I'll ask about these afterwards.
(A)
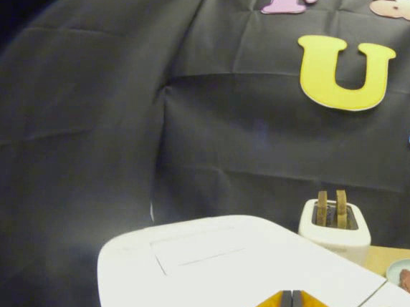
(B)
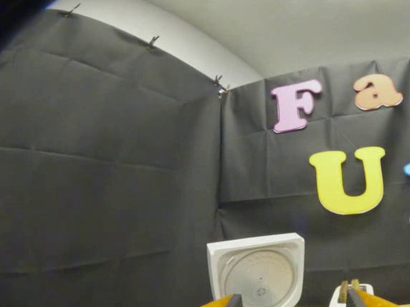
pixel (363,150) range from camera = 85.4 cm
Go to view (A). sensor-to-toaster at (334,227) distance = 35.9 cm
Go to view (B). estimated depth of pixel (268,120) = 128.2 cm
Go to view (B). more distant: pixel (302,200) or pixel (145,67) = Pixel (145,67)
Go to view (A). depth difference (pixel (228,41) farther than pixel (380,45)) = 30.6 cm
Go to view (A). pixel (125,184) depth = 86.6 cm
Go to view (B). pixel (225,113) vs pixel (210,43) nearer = Pixel (225,113)
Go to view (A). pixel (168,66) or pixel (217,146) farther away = Pixel (168,66)
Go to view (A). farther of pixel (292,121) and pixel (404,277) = Pixel (292,121)
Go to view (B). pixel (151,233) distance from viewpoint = 92.2 cm
